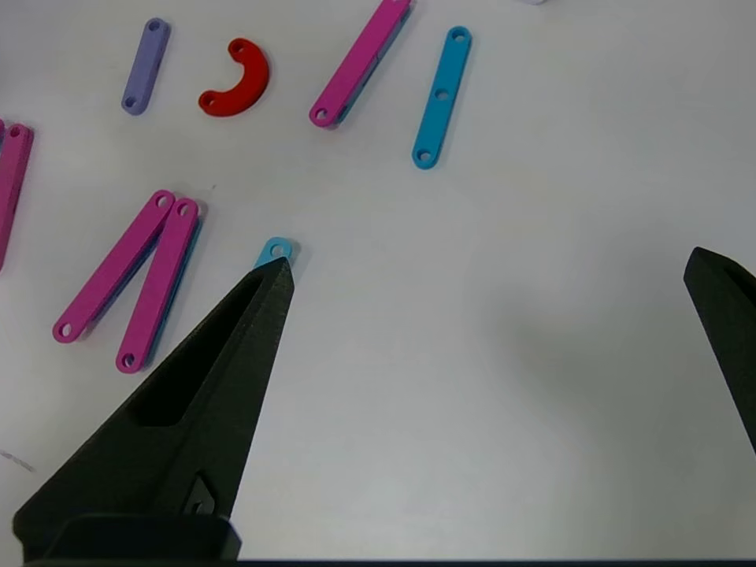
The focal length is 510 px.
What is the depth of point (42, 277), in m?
0.386
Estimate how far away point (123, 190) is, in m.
0.395
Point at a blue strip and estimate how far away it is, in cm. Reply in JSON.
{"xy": [434, 127], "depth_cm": 36.6}
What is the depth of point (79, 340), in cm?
36.9
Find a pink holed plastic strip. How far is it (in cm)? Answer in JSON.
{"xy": [182, 219], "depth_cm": 36.8}
